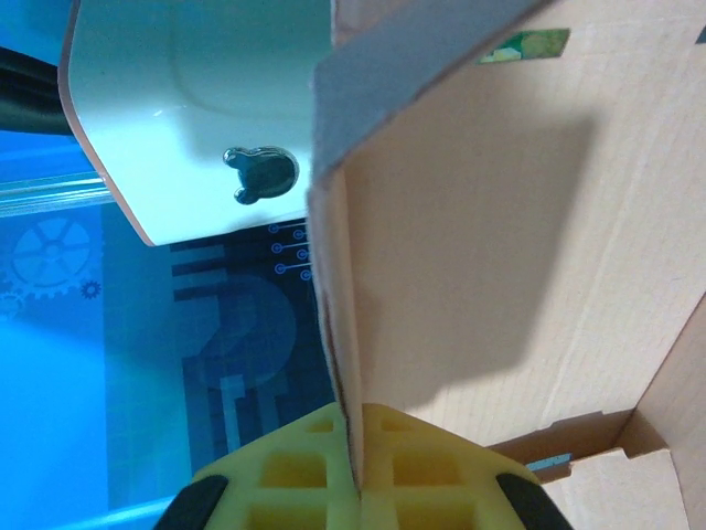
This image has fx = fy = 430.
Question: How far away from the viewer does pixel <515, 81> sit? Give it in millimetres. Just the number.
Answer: 111

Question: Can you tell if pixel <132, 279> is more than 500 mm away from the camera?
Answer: Yes.

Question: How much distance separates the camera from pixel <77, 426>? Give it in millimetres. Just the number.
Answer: 597

